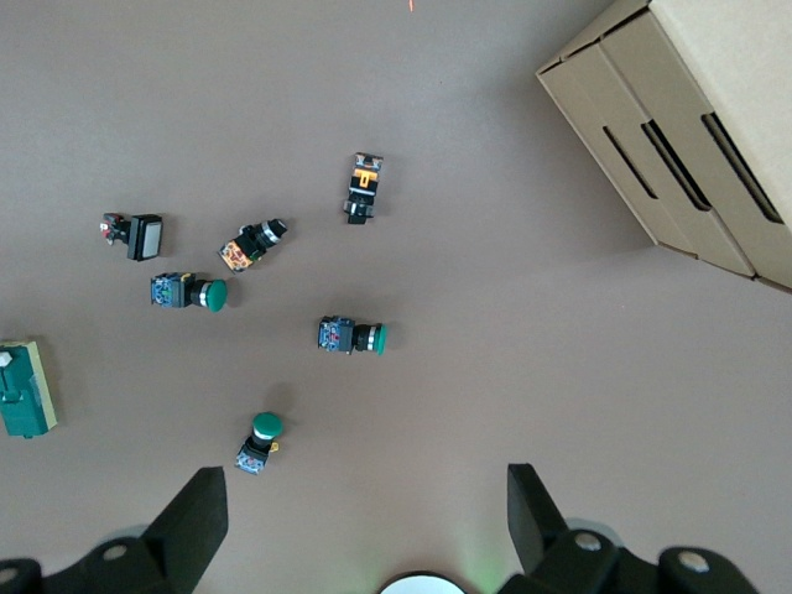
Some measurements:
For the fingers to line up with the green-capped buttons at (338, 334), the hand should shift 5.6 centimeters left.
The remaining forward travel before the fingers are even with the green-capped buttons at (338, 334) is 39.6 centimeters.
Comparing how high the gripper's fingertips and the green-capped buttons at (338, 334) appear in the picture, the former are lower.
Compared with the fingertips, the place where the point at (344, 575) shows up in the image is lower.
